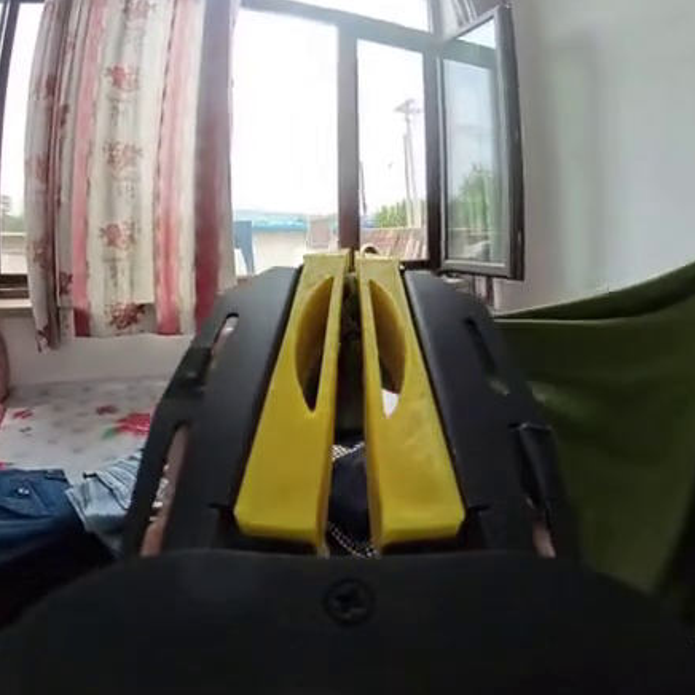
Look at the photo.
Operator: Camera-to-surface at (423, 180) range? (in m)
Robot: 2.73
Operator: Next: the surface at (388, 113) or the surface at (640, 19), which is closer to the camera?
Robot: surface at (640, 19)
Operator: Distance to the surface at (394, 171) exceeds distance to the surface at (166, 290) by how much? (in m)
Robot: 0.73
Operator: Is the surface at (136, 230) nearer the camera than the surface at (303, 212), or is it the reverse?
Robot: surface at (136, 230)
